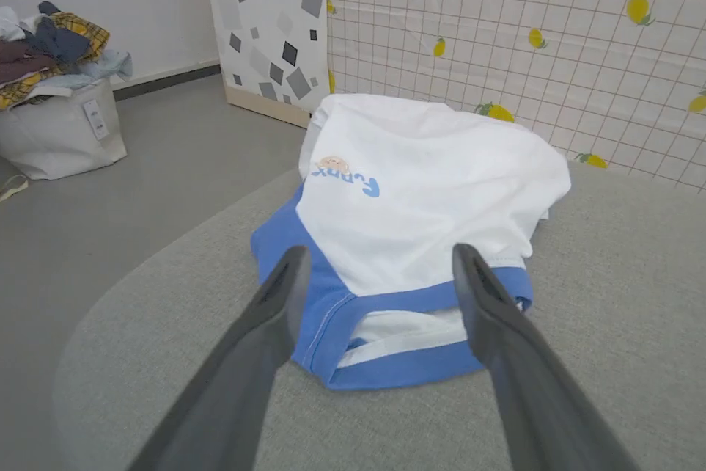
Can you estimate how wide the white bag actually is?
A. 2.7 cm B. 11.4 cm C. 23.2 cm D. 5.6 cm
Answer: C. 23.2 cm
